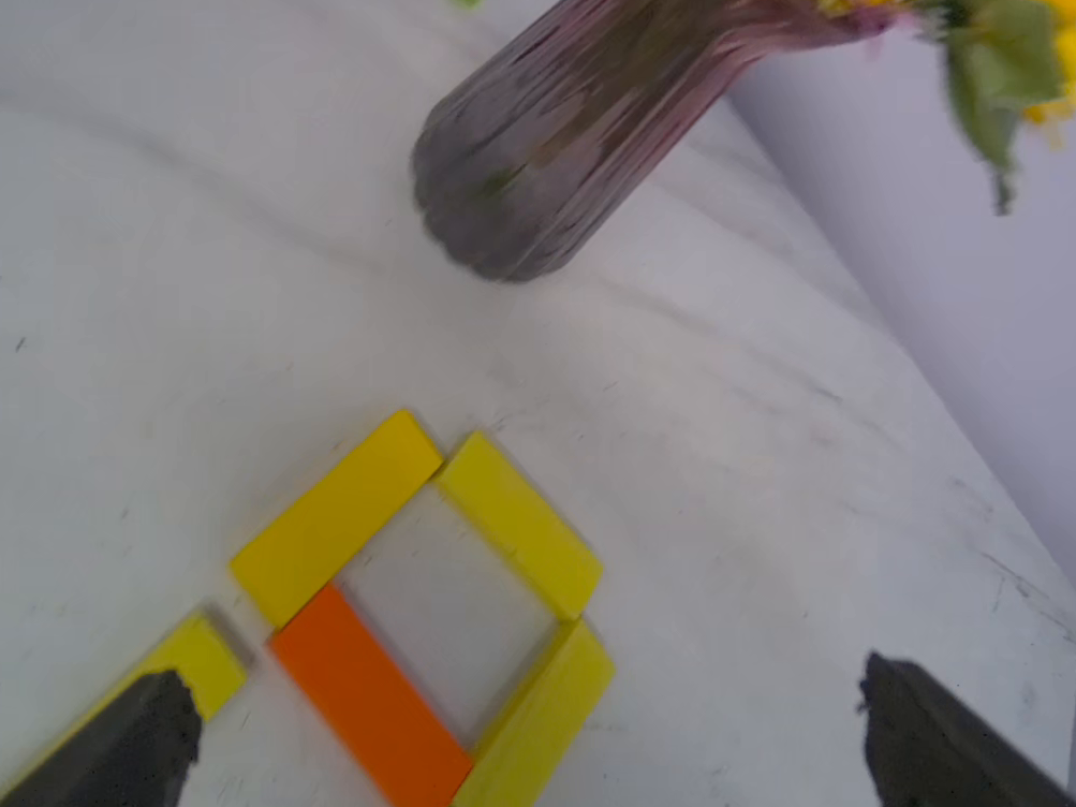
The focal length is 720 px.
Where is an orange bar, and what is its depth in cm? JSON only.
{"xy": [371, 707], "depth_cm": 27.6}
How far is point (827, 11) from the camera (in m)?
0.23
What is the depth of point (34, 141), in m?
0.30
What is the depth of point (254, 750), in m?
0.26
